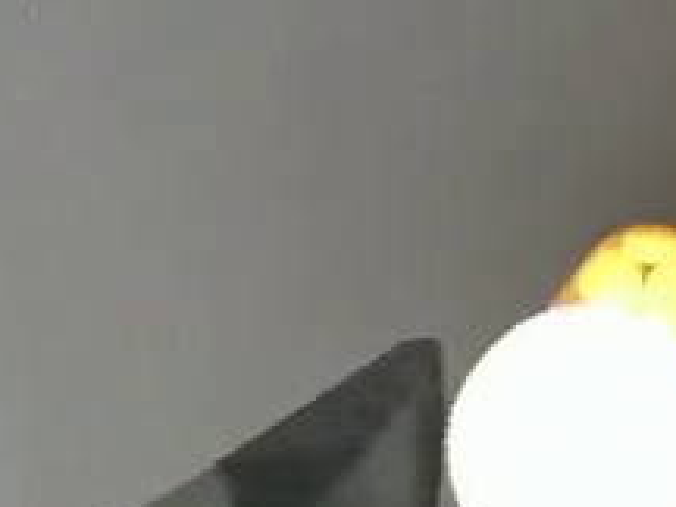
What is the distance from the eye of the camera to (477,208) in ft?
0.509

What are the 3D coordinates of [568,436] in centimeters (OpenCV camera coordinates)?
(2.2, 1.8, 9.5)

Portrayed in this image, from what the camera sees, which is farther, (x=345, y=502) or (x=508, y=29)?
(x=508, y=29)

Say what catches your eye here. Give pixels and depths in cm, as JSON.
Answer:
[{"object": "small orange bottle", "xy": [593, 430], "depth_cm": 9.4}]

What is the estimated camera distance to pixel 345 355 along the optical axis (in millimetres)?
169

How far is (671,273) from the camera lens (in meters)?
0.130

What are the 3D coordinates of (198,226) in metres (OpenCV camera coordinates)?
(-0.021, -0.004, 0.174)

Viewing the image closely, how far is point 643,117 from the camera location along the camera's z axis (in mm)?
143

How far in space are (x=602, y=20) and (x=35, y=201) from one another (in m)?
0.100

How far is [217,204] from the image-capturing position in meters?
0.172

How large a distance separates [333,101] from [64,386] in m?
0.071

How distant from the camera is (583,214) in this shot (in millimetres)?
149

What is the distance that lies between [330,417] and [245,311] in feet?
0.289

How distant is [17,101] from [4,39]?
0.034ft

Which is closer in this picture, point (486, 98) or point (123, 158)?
point (486, 98)

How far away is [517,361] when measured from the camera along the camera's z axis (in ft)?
0.316

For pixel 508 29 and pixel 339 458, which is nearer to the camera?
pixel 339 458

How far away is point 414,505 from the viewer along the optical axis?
0.087 m
